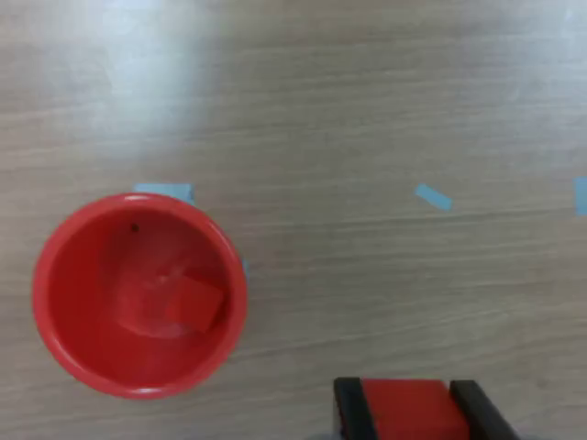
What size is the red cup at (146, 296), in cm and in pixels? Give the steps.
True span ≈ 9.4 cm
Endpoints: (32, 296), (246, 296)
Span in the image = 246 - 32 = 214 px
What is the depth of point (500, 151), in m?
0.340
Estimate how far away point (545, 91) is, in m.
0.338
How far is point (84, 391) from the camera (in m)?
0.334
